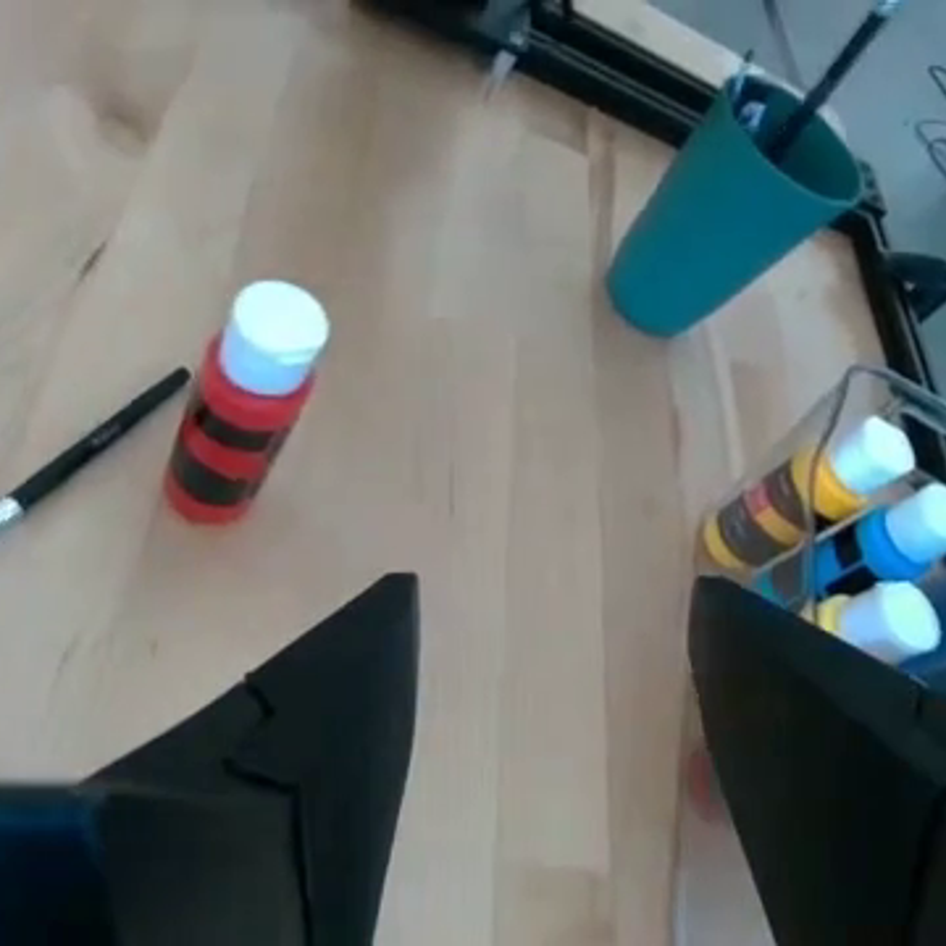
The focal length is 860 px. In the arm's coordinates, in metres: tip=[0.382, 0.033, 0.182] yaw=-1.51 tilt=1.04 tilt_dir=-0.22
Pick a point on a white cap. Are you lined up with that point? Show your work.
White cap: pixel (277, 335)
Spot straight below the gripper: (242, 870)
Offset right in the image ≈ -0.031 m, ignoring height (the point only appears right of the landing spot because of the viewpoint)
Offset up in the image ≈ 0.119 m
Image right, in the arm's axes = (cos(yaw), sin(yaw)) = (cos(-1.51), sin(-1.51)) = (0.061, -0.998)
Image up, in the arm's axes = (-sin(yaw), cos(yaw)) = (0.998, 0.061)
Move = offset right × image right + offset up × image up = -0.031 × (0.061, -0.998) + 0.119 × (0.998, 0.061) = (0.117, 0.038) m
New position = tip + move = (0.382, 0.033) + (0.117, 0.038) = (0.499, 0.071) m
Distance to move = √(0.117² + 0.038²) = 0.123 m
Lined up (within 0.02 m)? 0.123 ≥ 0.02, so no
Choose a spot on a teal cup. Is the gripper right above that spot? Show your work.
Teal cup: pixel (723, 211)
Spot straight below the gripper: (242, 870)
Offset right in the image ≈ 0.163 m
Offset up in the image ≈ 0.288 m
Image right, in the arm's axes = (cos(yaw), sin(yaw)) = (cos(-1.51), sin(-1.51)) = (0.061, -0.998)
Image up, in the arm's axes = (-sin(yaw), cos(yaw)) = (0.998, 0.061)
Move = offset right × image right + offset up × image up = 0.163 × (0.061, -0.998) + 0.288 × (0.998, 0.061) = (0.297, -0.145) m
New position = tip + move = (0.382, 0.033) + (0.297, -0.145) = (0.679, -0.112) m
Distance to move = √(0.297² + (-0.145)²) = 0.331 m
Lined up (within 0.02 m)? 0.331 ≥ 0.02, so no
